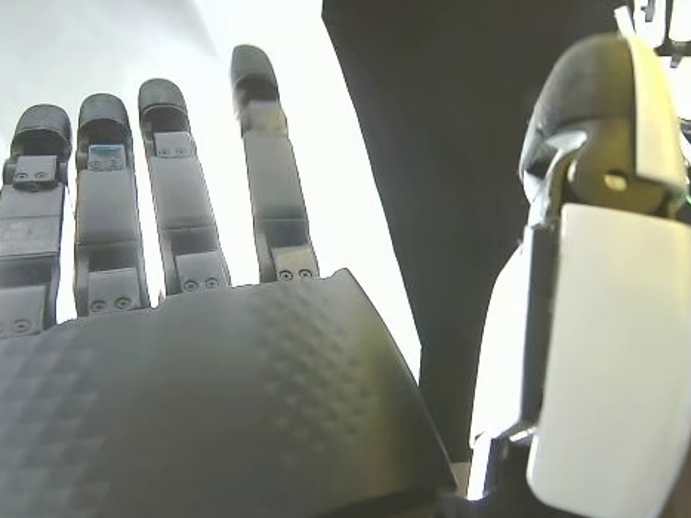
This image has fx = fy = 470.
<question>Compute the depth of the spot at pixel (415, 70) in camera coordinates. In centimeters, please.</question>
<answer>70.9</answer>
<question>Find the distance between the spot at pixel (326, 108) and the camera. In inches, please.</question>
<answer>19.5</answer>
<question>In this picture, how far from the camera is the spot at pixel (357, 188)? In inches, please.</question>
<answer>21.0</answer>
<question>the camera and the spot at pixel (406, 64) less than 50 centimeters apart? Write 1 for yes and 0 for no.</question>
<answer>0</answer>
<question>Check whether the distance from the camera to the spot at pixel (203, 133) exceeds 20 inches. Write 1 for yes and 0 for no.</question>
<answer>0</answer>
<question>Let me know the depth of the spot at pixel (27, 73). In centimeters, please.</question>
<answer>29.9</answer>
